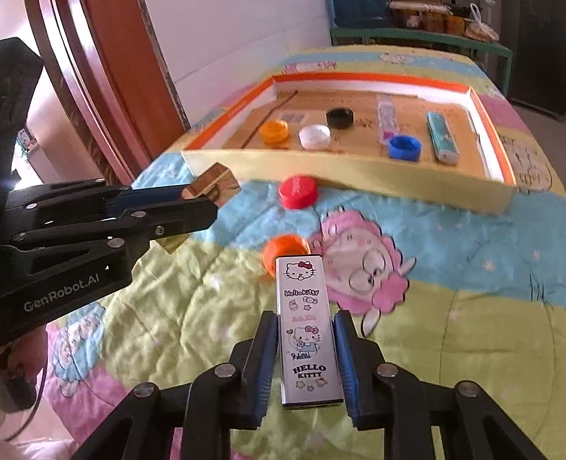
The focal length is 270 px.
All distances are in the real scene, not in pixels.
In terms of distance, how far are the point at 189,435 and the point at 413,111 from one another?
358mm

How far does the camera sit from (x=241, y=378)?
7.5 cm

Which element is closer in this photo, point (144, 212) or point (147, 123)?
point (144, 212)

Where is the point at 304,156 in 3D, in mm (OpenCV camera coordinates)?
(16, -57, 205)

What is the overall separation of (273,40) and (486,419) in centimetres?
75.8

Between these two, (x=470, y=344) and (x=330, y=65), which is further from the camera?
(x=330, y=65)

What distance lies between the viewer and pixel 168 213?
0.428 feet

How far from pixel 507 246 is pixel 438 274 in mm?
66

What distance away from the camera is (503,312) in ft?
0.39

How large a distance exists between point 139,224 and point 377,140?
22.9 centimetres

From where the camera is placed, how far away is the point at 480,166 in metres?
0.20

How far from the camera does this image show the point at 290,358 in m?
0.11

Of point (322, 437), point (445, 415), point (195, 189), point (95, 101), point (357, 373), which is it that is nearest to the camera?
point (445, 415)

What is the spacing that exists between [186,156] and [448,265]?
24.9 cm

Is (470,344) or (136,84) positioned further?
(136,84)

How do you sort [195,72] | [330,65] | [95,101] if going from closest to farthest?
[95,101] → [195,72] → [330,65]

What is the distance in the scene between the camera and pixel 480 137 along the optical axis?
228mm

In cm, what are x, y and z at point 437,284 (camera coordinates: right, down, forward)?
(9.3, 3.2, 14.3)

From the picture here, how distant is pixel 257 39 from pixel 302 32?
0.32m

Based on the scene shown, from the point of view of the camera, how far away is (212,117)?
0.39 m

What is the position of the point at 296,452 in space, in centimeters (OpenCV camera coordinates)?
(0.4, 10.8, 10.0)

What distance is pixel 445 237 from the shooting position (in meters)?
0.16

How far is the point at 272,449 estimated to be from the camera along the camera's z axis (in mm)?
103
